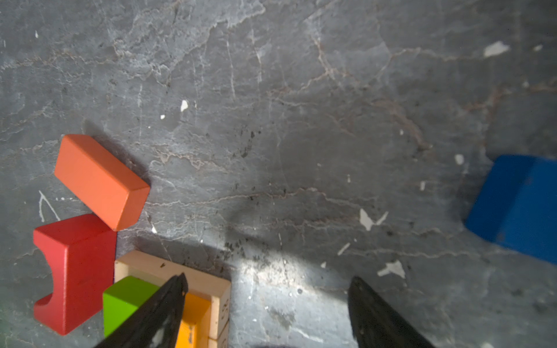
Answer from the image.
After a horizontal flip of this photo, the red-orange block @ <103, 183> would be on which side of the gripper: left or right?
A: left
B: right
B
To reach the red-orange block @ <103, 183> from the image centre, should the gripper move towards or away from the image's right edge?
A: away from
B: towards
A
